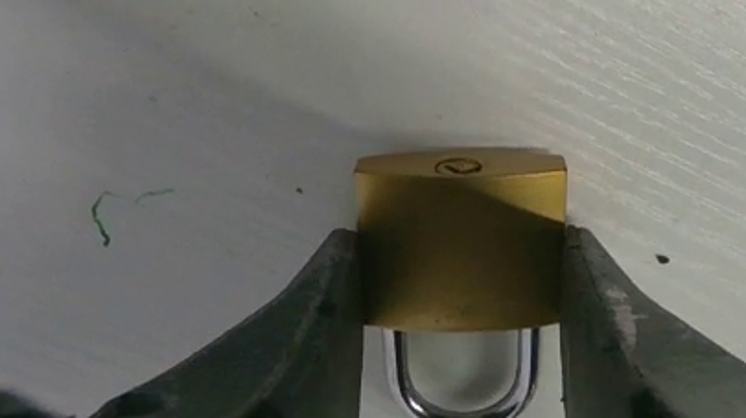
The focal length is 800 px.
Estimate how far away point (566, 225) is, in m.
0.149
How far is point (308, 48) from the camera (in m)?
0.140
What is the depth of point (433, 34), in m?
0.140
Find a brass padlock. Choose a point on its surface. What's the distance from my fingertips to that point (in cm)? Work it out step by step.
Where the fingertips would meet: at (466, 244), depth ≈ 14.9 cm
Brass padlock: at (461, 210), depth ≈ 13.4 cm
Ahead = object depth − fingertip depth = 13.4 − 14.9 = -1.5 cm
Right of the fingertips ≈ -0.1 cm
Down from the fingertips ≈ -0.7 cm
Distance = √(ahead² + right² + down²) = √((-1.5)² + (-0.1)² + (-0.7)²) = 1.7 cm
